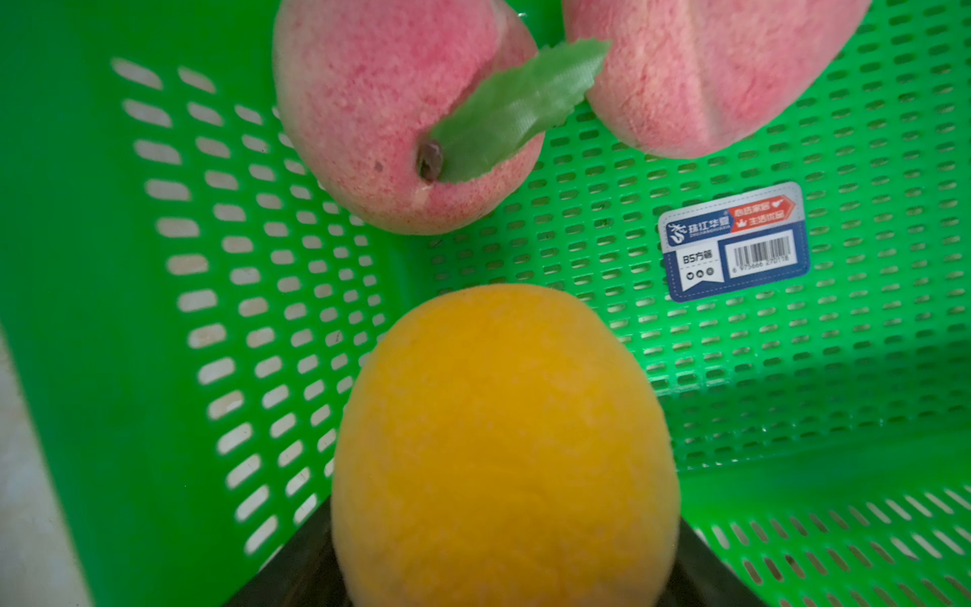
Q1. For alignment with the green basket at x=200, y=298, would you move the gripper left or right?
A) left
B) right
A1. A)

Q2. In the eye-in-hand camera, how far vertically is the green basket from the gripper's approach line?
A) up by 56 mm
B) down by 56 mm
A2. A)

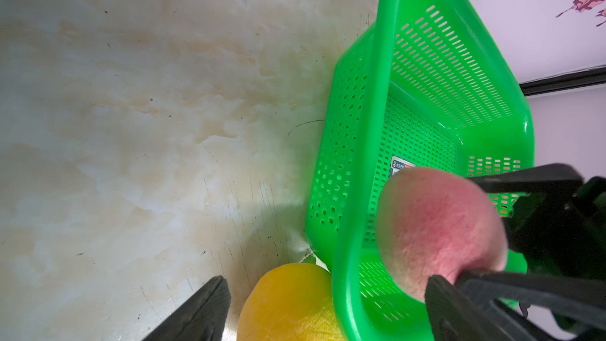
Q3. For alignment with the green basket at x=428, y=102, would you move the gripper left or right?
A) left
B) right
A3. B)

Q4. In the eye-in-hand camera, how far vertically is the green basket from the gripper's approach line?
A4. Up by 17 mm

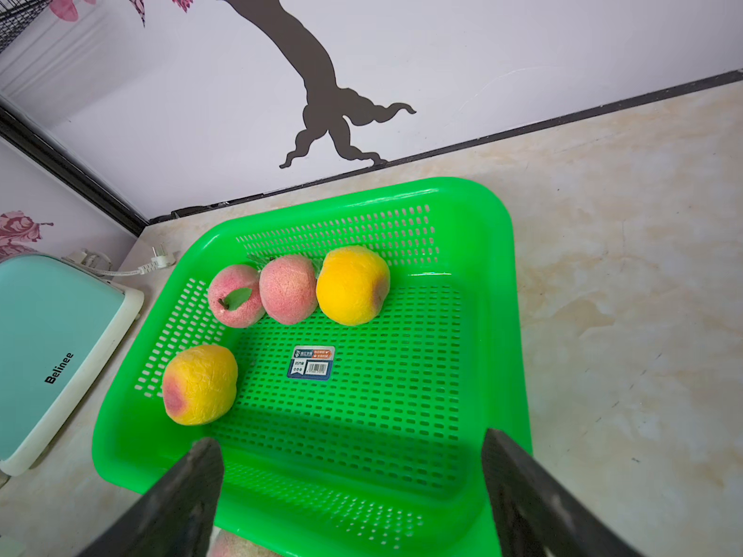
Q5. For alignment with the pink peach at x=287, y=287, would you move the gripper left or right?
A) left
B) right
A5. A)

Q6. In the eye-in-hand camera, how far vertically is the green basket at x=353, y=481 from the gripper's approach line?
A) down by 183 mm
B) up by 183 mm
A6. A)

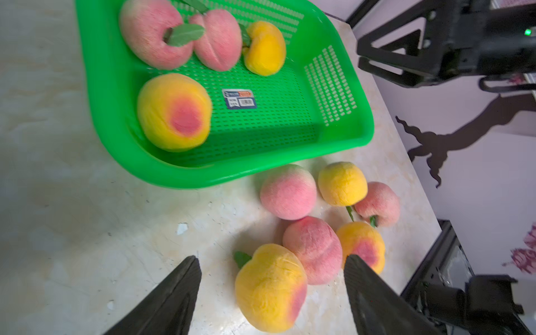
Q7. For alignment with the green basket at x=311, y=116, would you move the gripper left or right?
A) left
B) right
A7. B)

